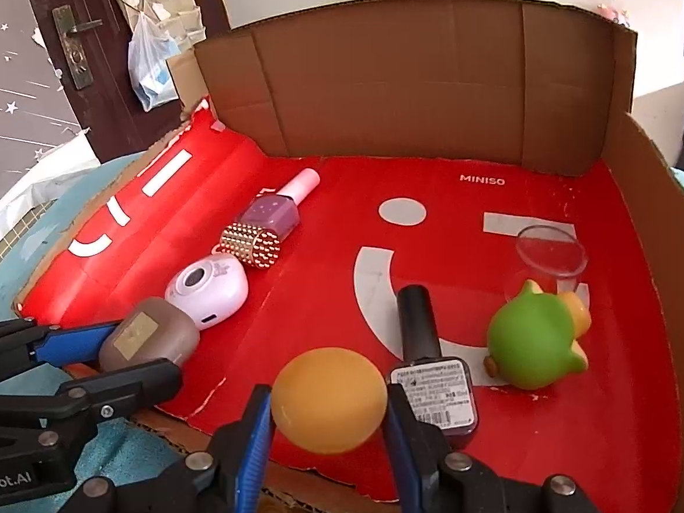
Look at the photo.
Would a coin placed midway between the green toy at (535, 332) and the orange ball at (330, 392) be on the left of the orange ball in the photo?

No.

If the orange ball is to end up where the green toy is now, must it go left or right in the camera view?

Right.

